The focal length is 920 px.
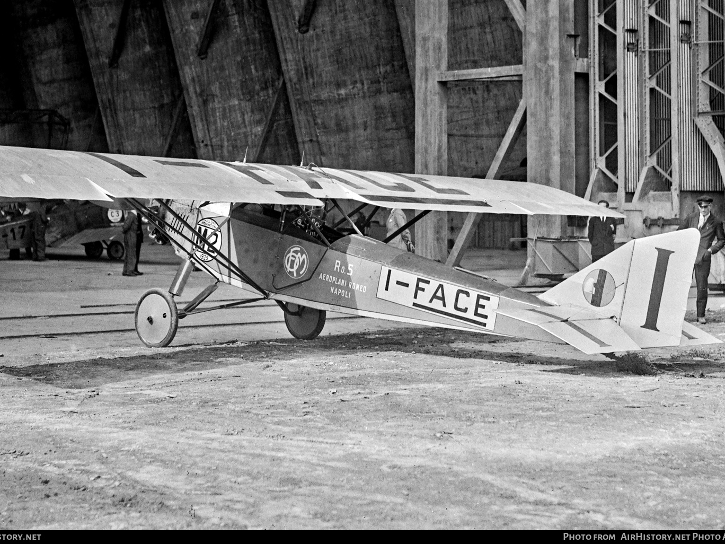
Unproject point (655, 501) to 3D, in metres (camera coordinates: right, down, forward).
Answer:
(1.62, 1.27, 5.12)

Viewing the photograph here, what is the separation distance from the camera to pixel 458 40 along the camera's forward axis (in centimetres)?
2877

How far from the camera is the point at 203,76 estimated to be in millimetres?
35052

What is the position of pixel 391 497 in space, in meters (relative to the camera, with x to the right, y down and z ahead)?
(0.17, 1.28, 5.23)

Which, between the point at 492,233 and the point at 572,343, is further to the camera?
the point at 492,233

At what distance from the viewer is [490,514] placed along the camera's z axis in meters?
4.94

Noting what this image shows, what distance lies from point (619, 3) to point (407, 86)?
12.1 m

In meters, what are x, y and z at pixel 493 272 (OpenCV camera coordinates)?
(3.28, 0.02, 23.10)

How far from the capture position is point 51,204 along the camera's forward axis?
3105 centimetres

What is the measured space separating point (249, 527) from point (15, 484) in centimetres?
172

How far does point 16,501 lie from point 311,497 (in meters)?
1.66

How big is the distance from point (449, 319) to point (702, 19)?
36.2 ft

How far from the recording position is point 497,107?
94.0ft

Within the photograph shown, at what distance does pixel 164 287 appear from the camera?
63.4 feet

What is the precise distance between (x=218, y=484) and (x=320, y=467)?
70 centimetres

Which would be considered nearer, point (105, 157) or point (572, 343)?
point (572, 343)

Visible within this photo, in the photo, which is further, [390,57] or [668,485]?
[390,57]

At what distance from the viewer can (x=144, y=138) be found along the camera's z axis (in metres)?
38.6

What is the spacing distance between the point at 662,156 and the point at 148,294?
11.6 meters

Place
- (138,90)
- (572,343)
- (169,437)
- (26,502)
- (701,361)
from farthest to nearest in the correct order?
(138,90), (701,361), (572,343), (169,437), (26,502)

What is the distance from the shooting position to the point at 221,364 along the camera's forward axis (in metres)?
10.4

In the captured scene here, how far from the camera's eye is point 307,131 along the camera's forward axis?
32.4 m

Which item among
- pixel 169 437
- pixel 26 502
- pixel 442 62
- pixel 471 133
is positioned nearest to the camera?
pixel 26 502
